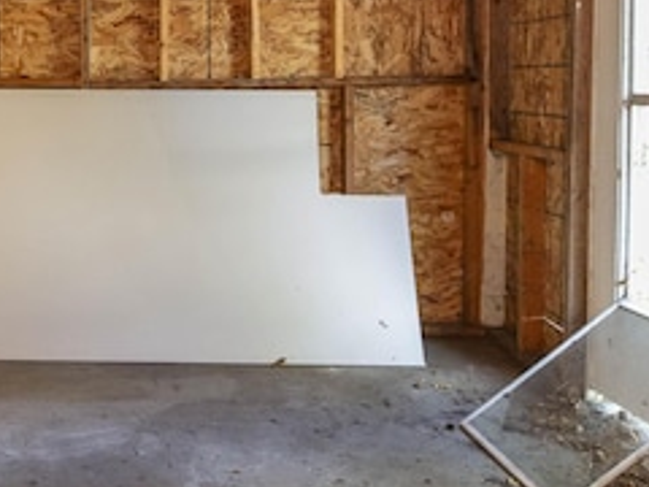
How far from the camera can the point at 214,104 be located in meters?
4.37

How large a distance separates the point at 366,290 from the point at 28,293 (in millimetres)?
1756

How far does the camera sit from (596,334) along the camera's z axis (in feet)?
12.9

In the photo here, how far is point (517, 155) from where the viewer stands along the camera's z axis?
4586mm

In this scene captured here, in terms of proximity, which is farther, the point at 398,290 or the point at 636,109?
the point at 398,290

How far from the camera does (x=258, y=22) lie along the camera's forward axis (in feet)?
14.5

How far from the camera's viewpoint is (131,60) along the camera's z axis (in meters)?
4.36

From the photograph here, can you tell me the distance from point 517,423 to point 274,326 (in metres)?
1.19

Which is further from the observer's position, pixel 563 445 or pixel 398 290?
pixel 398 290

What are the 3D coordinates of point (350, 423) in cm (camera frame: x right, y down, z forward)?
(7, 72, 364)

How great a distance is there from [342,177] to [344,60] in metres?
0.65

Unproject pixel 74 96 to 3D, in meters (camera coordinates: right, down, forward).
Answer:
(-1.36, -0.80, 4.21)

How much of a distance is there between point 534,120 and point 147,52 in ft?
6.66

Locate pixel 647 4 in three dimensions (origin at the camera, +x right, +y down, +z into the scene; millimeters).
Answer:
(1265, -997, 3612)

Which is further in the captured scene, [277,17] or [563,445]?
[277,17]

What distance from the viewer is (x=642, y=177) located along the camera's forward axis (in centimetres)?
374

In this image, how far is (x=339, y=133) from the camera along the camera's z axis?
15.4ft

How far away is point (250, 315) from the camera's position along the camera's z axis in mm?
4289

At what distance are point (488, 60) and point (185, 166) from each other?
69.0 inches

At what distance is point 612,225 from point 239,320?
5.68 feet

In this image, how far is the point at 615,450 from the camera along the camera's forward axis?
137 inches
